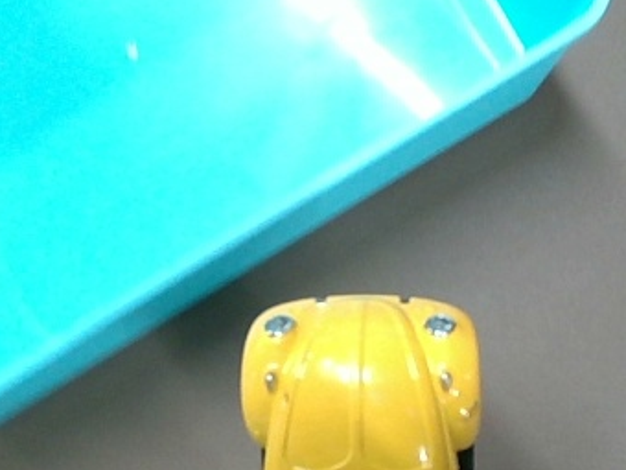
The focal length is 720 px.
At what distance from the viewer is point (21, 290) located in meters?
0.35

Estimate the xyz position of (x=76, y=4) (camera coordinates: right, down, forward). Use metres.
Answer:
(-0.104, -0.102, 0.349)

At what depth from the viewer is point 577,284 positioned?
0.29 metres

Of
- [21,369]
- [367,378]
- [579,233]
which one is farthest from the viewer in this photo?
[579,233]

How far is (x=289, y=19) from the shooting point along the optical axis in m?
0.33

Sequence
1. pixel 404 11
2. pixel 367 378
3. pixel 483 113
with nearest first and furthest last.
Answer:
pixel 367 378 → pixel 483 113 → pixel 404 11

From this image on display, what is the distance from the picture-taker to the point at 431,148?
28.4cm

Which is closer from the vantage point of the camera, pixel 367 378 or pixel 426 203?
pixel 367 378

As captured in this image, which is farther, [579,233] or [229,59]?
[229,59]

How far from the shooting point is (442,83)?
1.025 ft

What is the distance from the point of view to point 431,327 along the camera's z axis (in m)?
0.14

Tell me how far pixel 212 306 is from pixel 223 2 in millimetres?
135

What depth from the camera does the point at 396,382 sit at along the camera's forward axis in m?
0.13

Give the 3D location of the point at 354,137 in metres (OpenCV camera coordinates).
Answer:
(0.019, -0.042, 0.319)

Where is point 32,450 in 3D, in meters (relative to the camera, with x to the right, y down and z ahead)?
(-0.130, 0.101, 0.342)

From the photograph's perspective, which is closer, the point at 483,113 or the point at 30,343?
the point at 483,113

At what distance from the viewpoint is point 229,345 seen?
0.33 meters

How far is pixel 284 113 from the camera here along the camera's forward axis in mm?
326

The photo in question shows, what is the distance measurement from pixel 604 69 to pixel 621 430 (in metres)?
0.15

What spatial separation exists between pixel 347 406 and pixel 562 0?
195 mm

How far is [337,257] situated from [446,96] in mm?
84

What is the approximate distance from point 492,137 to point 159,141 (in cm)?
14.8

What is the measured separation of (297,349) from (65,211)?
238 millimetres
